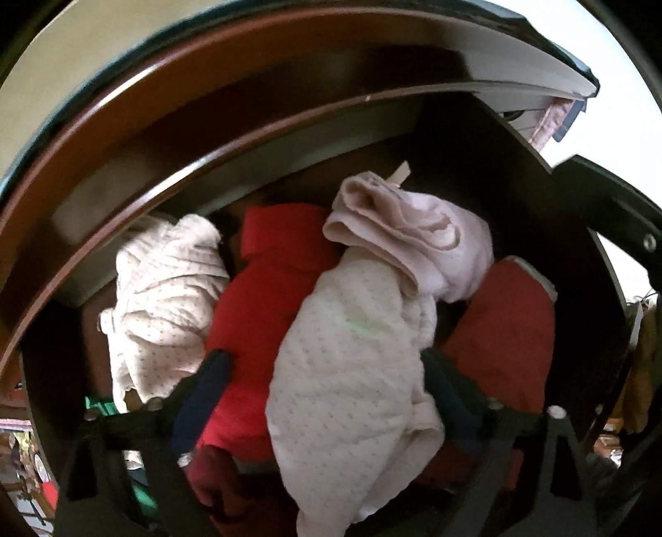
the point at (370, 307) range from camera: 0.086 metres.
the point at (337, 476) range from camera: 0.063 metres.
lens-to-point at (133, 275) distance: 0.114 metres.
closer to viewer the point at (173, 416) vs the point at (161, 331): The point at (173, 416).
